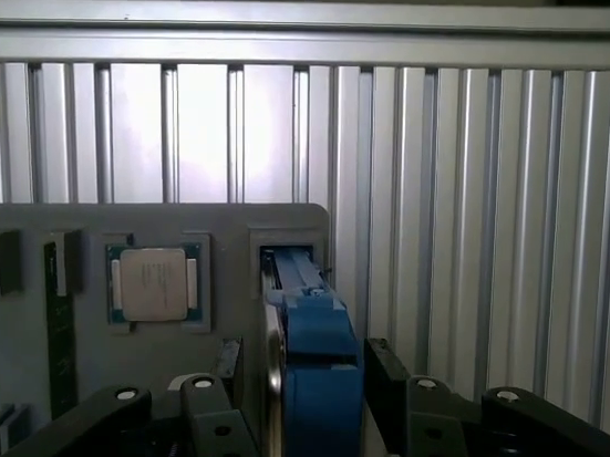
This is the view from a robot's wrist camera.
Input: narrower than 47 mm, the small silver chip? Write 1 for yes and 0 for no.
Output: 1
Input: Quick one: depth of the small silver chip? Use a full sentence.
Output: In this image, the depth of the small silver chip is roughly 245 mm.
